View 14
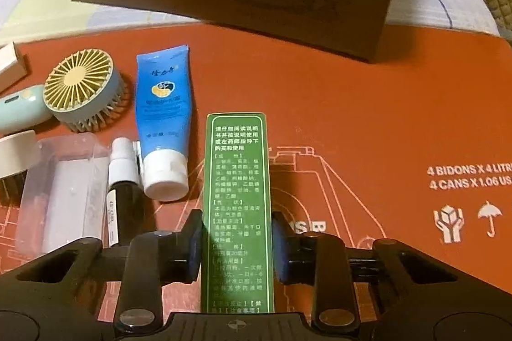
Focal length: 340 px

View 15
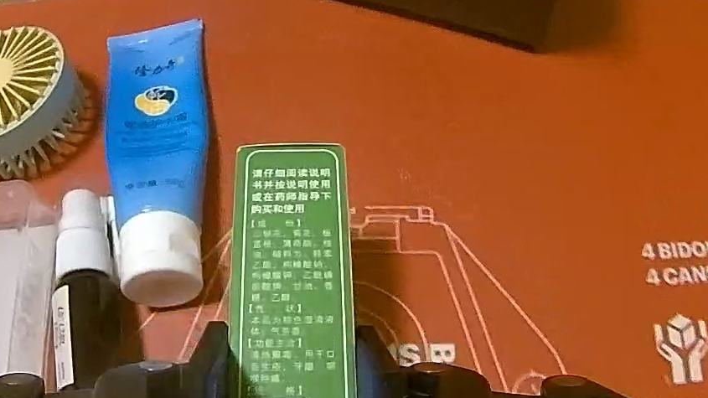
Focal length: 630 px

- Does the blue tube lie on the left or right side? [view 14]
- left
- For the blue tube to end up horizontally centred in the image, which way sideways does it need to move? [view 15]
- right
